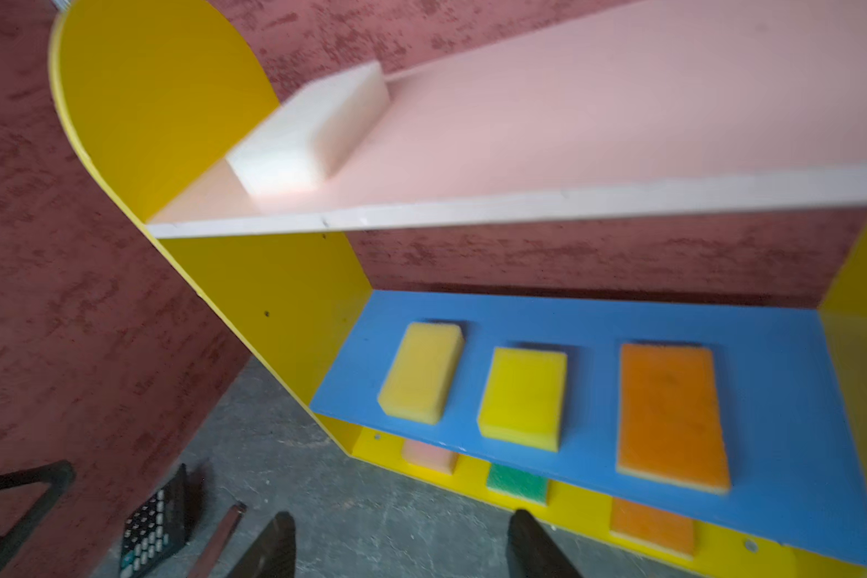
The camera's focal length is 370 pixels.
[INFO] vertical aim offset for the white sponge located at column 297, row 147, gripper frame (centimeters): up by 7.5
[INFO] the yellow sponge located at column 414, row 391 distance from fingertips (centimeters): 30.7
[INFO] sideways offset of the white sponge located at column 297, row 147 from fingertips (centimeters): left by 5.2
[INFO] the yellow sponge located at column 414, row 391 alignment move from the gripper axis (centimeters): right by 2.5, then down by 15.5
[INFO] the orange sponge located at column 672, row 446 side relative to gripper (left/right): right
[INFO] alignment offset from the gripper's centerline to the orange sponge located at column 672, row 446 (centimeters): right by 21.8, then down by 12.4
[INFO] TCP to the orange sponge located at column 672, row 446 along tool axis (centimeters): 15.3
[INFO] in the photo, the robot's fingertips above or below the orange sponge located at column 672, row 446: below
